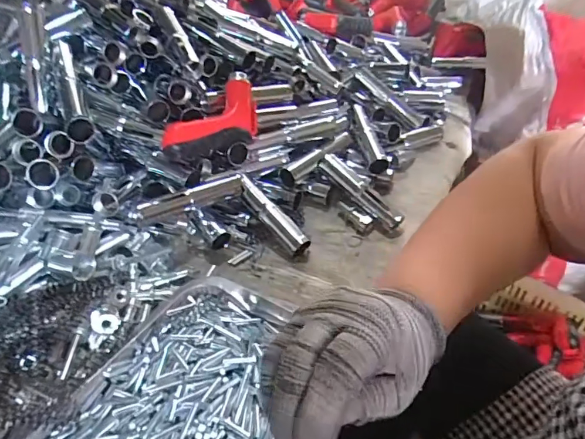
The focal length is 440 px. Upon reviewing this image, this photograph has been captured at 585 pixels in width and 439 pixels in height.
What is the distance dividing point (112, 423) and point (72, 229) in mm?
232

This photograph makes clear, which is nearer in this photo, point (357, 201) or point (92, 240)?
point (92, 240)

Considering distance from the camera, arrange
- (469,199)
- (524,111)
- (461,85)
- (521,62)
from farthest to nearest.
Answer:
(461,85) > (524,111) > (521,62) > (469,199)

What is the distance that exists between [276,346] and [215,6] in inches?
24.58

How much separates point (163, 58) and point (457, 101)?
1.706 ft

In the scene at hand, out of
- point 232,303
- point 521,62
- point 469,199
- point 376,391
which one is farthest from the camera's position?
point 521,62

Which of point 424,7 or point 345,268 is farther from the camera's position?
point 424,7

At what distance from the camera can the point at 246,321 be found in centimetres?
41.0

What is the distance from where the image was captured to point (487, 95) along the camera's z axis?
80.6 centimetres

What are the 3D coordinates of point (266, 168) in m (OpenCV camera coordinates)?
(-0.034, -0.066, 0.576)

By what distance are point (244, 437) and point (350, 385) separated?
0.15 metres

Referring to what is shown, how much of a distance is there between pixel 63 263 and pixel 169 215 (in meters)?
0.12

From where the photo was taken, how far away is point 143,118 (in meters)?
0.56

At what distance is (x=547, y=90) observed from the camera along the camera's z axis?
70.3cm

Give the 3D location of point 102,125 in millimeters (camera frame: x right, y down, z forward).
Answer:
(-231, -114, 527)

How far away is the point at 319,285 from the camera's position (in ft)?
1.57

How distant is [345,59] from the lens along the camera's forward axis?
0.76m

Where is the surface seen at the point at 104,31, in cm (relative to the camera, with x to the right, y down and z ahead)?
(-24.9, -24.8, 57.3)

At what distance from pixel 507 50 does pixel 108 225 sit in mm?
610

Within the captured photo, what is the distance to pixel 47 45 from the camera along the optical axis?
52.9cm

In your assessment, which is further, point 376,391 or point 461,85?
point 461,85

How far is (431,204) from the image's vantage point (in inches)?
23.34

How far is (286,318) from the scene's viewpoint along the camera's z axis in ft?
1.33
